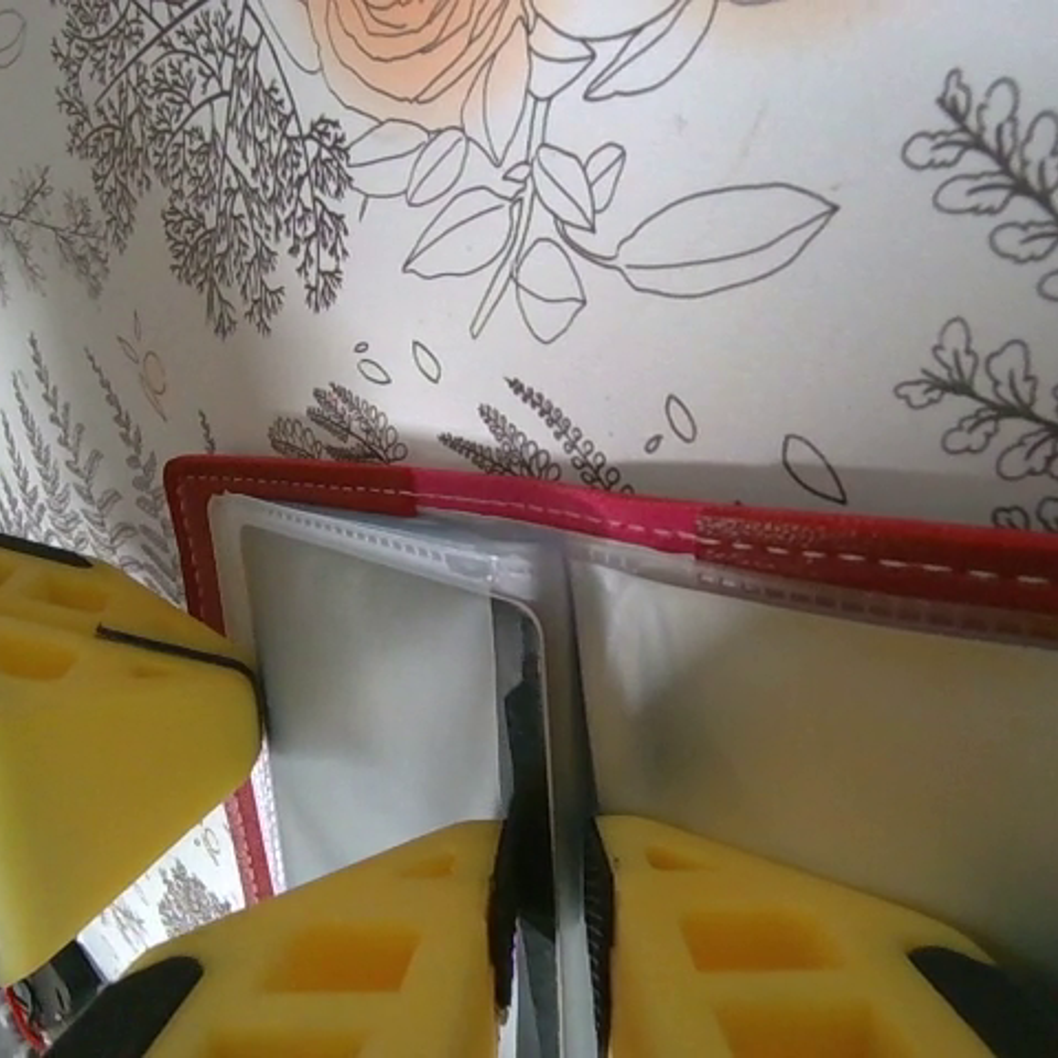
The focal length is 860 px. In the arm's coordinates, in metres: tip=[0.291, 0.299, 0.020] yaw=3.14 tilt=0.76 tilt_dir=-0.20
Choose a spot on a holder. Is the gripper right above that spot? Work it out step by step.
Holder: at (887, 554)
Spot straight below the gripper: (553, 854)
Gap right in the picture ≈ 0.031 m
Gap up in the picture ≈ 0.040 m
Picture right, in the arm's axes = (cos(yaw), sin(yaw)) = (cos(3.14), sin(3.14)) = (-1.000, 0.002)
Picture up, in the arm's axes = (-sin(yaw), cos(yaw)) = (-0.002, -1.000)
Move = gap right · picture right + gap up · picture up = 0.031 · (-1.000, 0.002) + 0.040 · (-0.002, -1.000) = (-0.031, -0.040) m
Target = tip + move = (0.291, 0.299) + (-0.031, -0.040) = (0.260, 0.259) m
Length of the move = √((-0.031)² + (-0.040)²) = 0.051 m
Lined up (within 0.02 m)? 0.051 ≥ 0.02, so no
